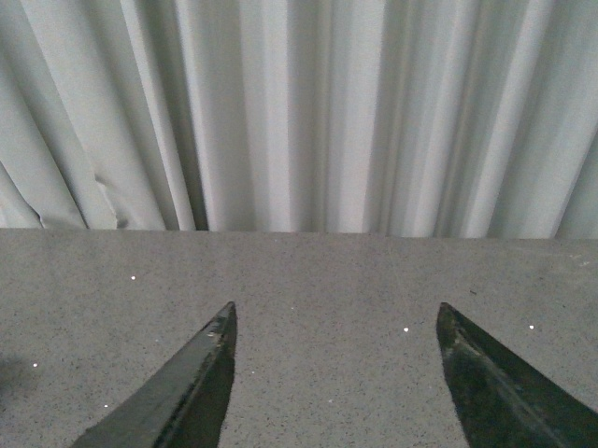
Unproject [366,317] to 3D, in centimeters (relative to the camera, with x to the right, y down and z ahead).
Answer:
(8.9, 11.9, 49.3)

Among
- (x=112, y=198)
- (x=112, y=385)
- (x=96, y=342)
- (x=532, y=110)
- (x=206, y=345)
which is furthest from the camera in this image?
(x=112, y=198)

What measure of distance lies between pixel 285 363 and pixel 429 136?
412 millimetres

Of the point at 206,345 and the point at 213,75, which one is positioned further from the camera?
the point at 213,75

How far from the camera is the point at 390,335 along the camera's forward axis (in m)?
0.47

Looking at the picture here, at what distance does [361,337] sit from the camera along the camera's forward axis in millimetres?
464

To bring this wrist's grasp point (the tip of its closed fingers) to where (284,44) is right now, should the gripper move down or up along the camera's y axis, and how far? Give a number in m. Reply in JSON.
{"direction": "up", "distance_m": 0.285}

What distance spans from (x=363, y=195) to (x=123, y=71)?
0.43 m

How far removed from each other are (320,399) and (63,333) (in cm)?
34.1

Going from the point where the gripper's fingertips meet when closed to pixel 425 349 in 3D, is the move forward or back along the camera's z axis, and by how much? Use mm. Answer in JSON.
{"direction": "forward", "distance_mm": 347}

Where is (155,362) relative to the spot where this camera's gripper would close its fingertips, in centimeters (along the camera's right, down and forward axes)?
(-17.7, 13.5, 33.4)

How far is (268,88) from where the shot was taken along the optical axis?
57.8 centimetres

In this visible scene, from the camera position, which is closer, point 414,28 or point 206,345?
point 206,345

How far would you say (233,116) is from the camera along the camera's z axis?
24.52 inches

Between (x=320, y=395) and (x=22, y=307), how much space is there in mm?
433

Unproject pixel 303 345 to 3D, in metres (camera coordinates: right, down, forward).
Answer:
(0.005, 0.143, 0.454)

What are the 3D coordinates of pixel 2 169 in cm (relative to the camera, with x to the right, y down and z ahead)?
(-50.8, -10.1, 63.0)

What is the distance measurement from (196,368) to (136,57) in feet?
1.87

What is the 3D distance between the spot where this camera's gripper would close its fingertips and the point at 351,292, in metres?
0.45

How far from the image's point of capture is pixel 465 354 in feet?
0.28

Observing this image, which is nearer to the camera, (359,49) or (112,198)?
(359,49)

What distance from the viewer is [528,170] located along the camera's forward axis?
0.65 m

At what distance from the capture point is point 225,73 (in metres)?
0.58

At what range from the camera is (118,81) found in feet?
1.86

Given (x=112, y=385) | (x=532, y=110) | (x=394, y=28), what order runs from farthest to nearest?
(x=532, y=110) → (x=394, y=28) → (x=112, y=385)

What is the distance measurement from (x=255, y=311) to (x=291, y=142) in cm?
27.5

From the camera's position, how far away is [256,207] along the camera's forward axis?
28.72 inches
